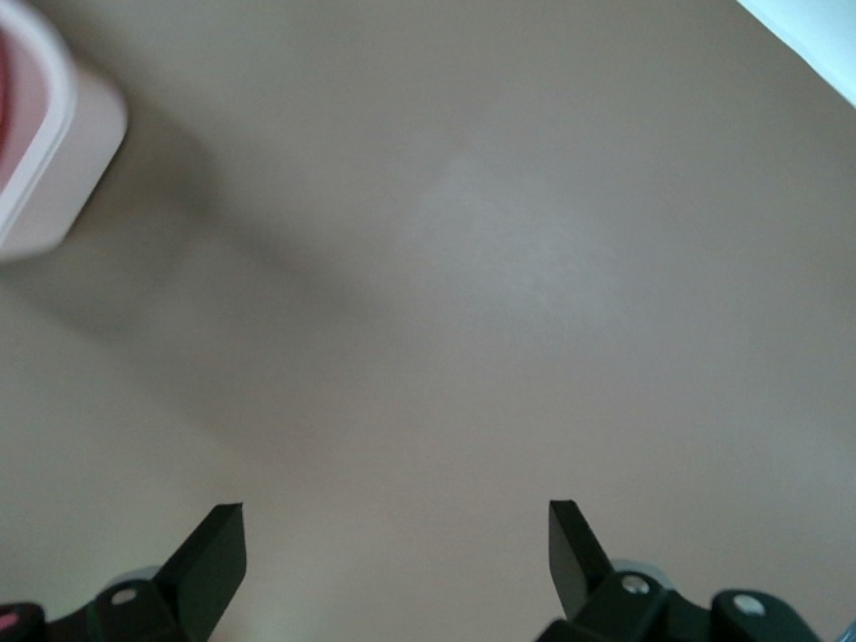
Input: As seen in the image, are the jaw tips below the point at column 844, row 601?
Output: No.
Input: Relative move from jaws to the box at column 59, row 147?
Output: 10.9 inches to the left, 6.6 inches up, 10.3 inches forward.
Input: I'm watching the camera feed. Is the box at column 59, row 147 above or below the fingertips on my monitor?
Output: Above.
